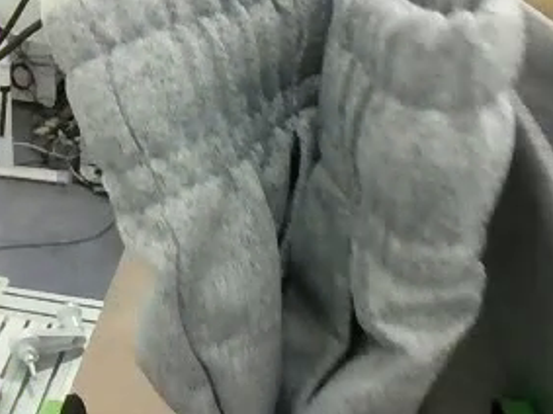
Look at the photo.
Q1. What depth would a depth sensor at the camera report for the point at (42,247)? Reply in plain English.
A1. Seen from the camera, the point at (42,247) lies at a depth of 90.7 in.

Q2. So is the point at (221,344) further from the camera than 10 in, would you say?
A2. no

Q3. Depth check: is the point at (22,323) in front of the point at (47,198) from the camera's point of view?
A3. yes

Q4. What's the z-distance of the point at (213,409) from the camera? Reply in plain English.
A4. The photo places the point at (213,409) at a depth of 4.8 in.

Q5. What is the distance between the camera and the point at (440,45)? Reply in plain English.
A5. From the viewpoint of this photo, the point at (440,45) is 3.6 in away.

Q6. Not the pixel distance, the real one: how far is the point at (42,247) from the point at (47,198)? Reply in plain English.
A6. The distance of the point at (42,247) from the point at (47,198) is about 12.1 in.

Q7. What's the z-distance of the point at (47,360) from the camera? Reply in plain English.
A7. Relative to the camera, the point at (47,360) sits at a depth of 31.3 in.

